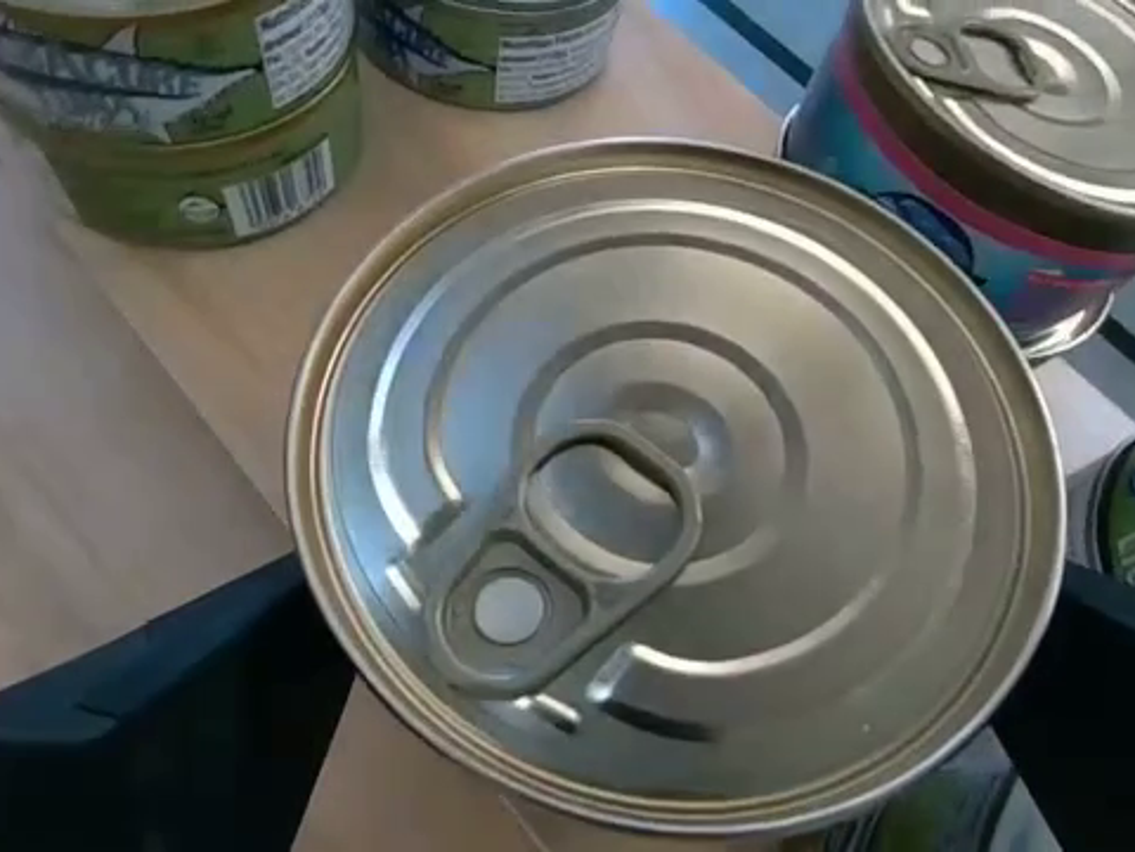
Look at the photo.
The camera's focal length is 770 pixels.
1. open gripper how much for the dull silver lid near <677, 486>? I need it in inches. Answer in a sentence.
In reality, the dull silver lid near <677, 486> is 3.3 in wide.
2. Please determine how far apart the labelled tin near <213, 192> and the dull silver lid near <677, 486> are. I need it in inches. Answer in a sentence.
The segment joining the labelled tin near <213, 192> and the dull silver lid near <677, 486> has a length of 5.9 in.
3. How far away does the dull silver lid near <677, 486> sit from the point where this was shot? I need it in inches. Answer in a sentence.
The camera is separated from the dull silver lid near <677, 486> by 3.3 in.
